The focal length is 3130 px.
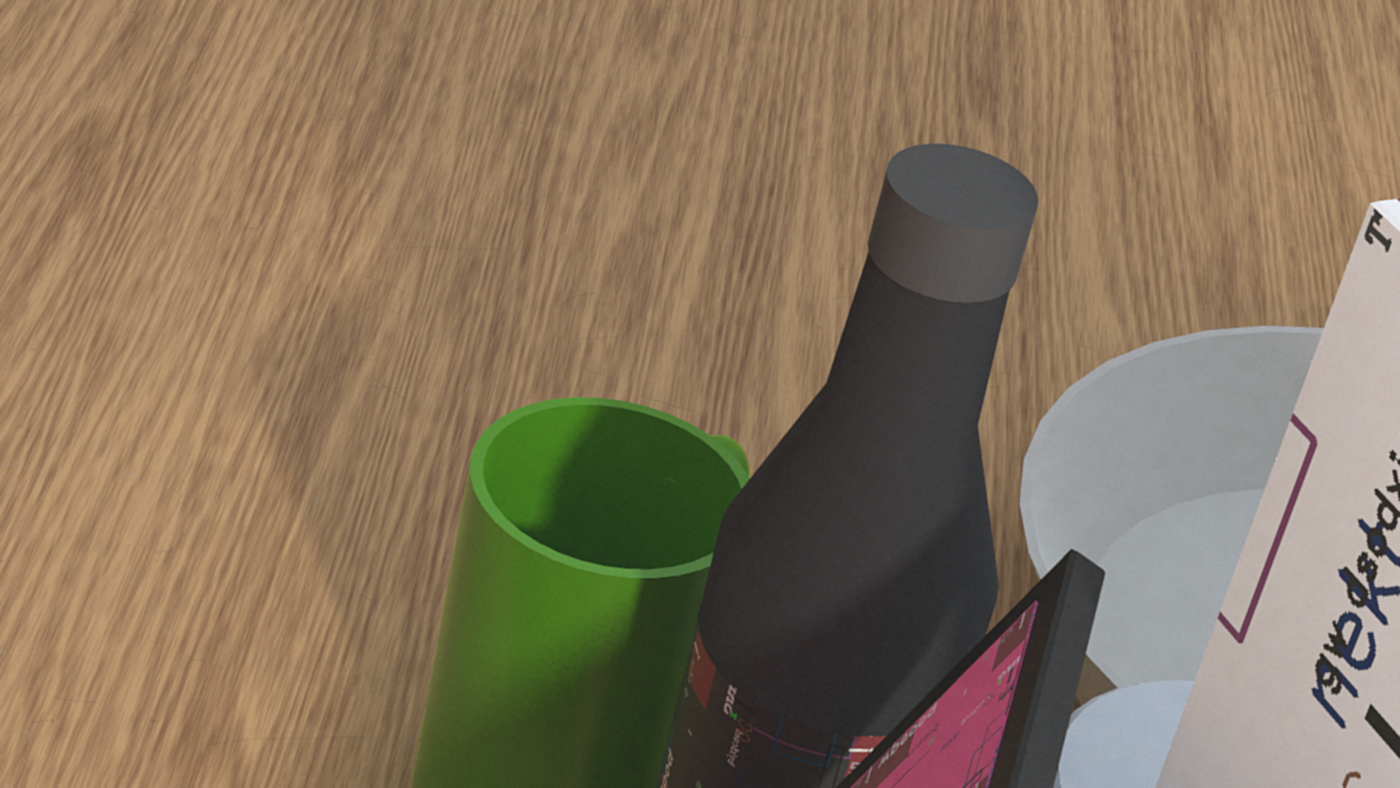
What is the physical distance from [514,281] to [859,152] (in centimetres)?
15.9

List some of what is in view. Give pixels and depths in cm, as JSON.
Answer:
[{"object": "bottle", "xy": [864, 503], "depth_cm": 62.4}]

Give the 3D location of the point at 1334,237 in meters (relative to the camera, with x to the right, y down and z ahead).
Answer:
(0.219, -0.054, 1.083)

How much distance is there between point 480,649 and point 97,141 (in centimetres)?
32.8

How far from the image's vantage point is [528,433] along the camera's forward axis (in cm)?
74.3

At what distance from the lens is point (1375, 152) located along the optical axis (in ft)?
3.73

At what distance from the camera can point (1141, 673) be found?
2.822 ft

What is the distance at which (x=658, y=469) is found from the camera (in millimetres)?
755

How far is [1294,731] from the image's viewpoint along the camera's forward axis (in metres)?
0.51

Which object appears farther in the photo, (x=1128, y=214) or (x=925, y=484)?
(x=1128, y=214)

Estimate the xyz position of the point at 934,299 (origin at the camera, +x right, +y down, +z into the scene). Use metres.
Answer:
(0.045, -0.018, 0.602)

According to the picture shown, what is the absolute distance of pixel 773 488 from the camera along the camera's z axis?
63.8 cm

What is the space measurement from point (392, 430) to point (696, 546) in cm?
16.3

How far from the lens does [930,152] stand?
611mm

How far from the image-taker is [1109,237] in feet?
3.46

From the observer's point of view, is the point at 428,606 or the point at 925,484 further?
the point at 428,606

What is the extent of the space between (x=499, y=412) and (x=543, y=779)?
198mm

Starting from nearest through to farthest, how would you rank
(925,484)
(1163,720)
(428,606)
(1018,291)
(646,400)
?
(925,484)
(1163,720)
(428,606)
(646,400)
(1018,291)
